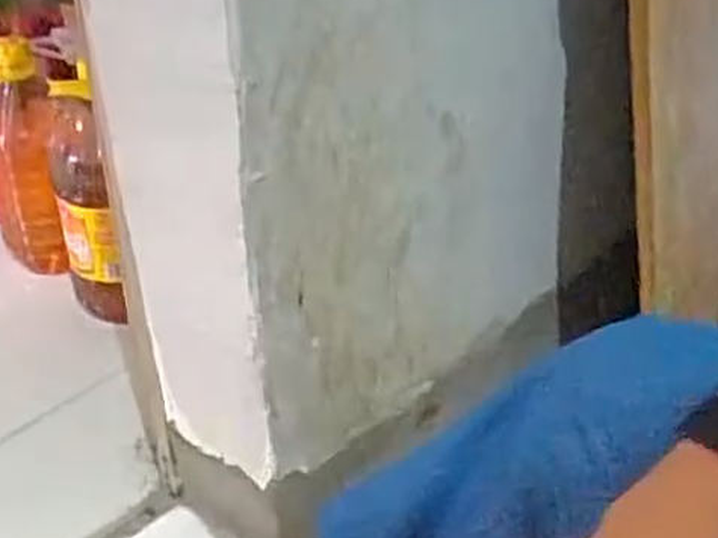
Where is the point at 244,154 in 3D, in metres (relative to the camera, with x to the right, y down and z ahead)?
(-0.083, -0.082, 0.687)

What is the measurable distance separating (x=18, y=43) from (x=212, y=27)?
2.332 feet

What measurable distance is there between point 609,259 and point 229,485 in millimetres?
480

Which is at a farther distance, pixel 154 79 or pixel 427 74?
pixel 427 74

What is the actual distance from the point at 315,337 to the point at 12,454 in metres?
0.47

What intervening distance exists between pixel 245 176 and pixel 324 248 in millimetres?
124

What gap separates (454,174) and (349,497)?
31.7 cm

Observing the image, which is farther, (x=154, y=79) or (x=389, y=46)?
(x=389, y=46)

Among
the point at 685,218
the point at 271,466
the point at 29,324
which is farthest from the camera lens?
the point at 29,324

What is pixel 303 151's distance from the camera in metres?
0.72

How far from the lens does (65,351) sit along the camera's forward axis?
128.3 centimetres

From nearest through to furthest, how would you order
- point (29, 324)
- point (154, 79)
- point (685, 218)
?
point (154, 79) < point (685, 218) < point (29, 324)

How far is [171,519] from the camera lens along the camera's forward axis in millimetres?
956

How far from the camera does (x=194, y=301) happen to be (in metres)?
0.83

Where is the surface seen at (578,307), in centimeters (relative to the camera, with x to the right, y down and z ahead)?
(23.9, 4.4, 110.3)

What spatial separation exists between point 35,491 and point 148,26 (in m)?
0.64

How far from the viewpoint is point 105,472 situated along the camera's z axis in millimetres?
1074

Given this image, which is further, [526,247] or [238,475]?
[526,247]

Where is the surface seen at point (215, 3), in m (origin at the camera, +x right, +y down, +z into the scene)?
(-0.094, -0.171, 0.624)

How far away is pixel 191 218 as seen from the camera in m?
0.77

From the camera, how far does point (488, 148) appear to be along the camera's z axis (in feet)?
2.93

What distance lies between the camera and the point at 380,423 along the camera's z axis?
0.96 m

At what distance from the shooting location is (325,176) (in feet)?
2.50
